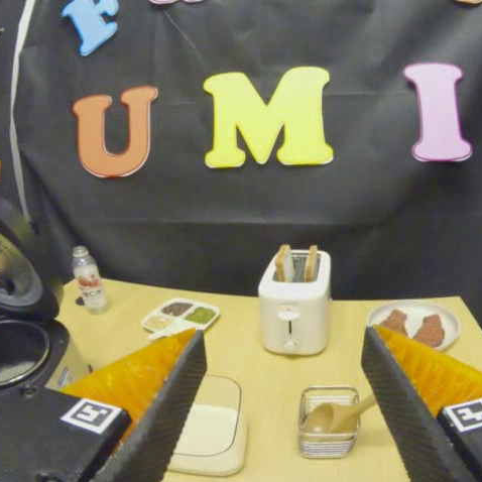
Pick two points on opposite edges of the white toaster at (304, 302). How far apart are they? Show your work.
Real size ≈ 12.4 cm
Edges: (260, 302), (330, 302)
Size in pixels = 330 - 260 = 70 px
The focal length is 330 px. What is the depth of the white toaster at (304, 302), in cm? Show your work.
Depth = focal length × real size / size in pixels = 330 × 12.4 / 70 = 58.5 cm
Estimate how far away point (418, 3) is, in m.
0.715
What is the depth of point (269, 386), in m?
0.491
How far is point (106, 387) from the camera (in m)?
0.083
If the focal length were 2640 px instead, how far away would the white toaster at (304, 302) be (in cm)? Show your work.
Depth = focal length × real size / size in pixels = 2640 × 12.4 / 70 = 467.7 cm
